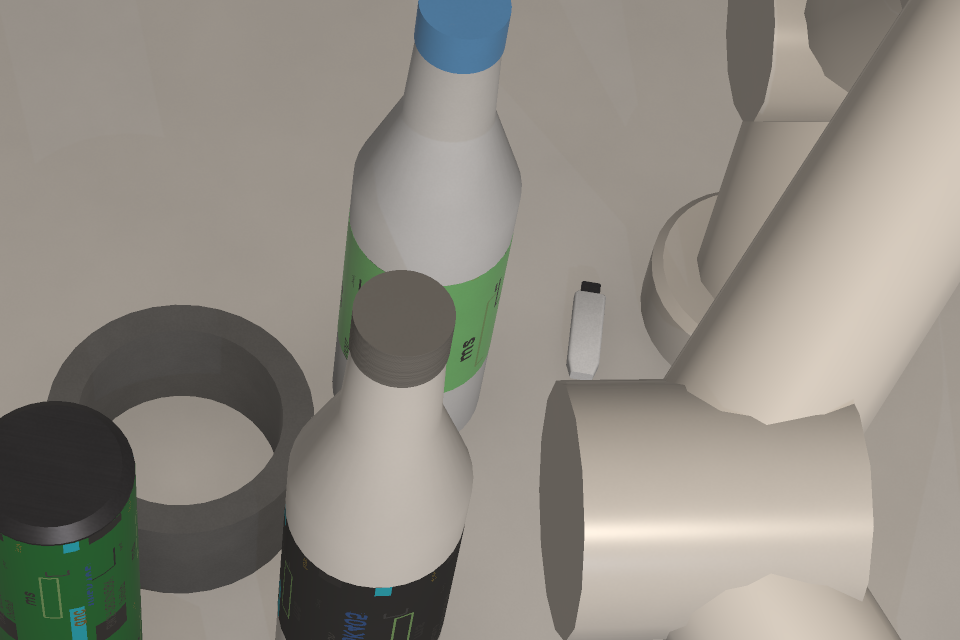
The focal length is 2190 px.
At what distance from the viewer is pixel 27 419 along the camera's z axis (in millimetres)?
709

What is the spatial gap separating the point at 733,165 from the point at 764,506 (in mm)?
324

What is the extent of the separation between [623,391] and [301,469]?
176 millimetres

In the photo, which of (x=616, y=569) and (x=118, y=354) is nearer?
(x=616, y=569)

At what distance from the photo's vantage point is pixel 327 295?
35.86 inches

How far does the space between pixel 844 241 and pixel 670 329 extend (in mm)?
343

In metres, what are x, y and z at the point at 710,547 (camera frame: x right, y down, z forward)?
(0.056, 0.055, 0.531)

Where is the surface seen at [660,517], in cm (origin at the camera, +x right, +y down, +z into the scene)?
(4.4, 4.8, 52.9)

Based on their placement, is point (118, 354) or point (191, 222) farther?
point (191, 222)

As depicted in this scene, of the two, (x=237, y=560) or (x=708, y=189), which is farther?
(x=708, y=189)

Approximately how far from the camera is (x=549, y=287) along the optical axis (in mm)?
925

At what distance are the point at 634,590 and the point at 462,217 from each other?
0.247 meters

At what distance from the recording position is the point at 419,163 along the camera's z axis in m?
0.741

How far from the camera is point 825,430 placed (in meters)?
0.542

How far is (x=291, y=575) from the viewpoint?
73.8 cm

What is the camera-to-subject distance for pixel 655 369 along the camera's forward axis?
90.8cm

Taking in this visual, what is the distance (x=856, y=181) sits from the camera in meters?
0.554
